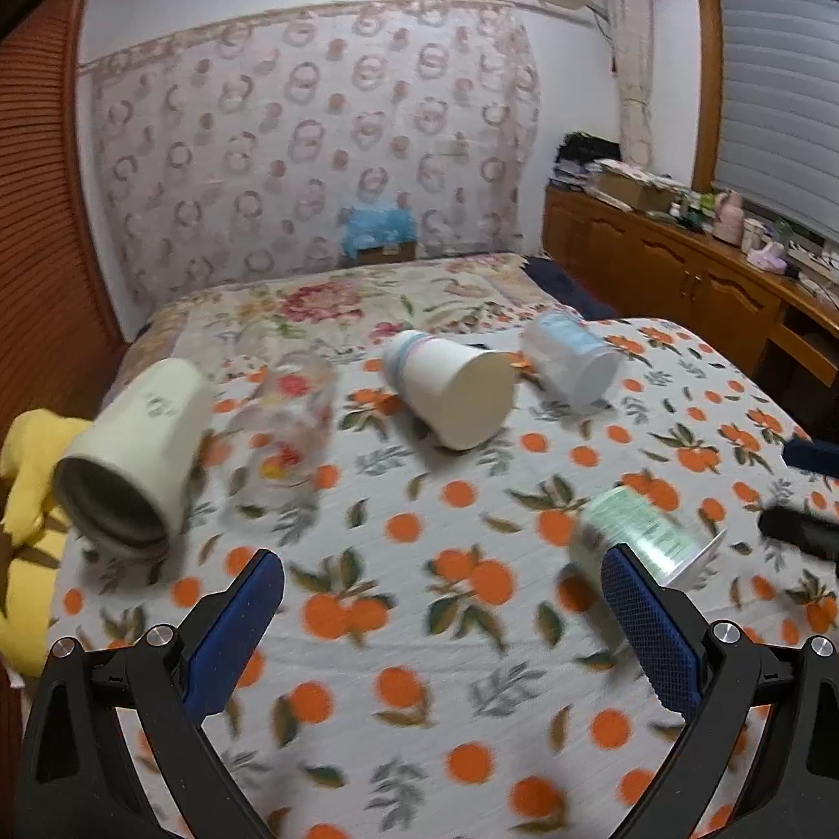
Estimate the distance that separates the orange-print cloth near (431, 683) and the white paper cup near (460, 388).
around 167 millimetres

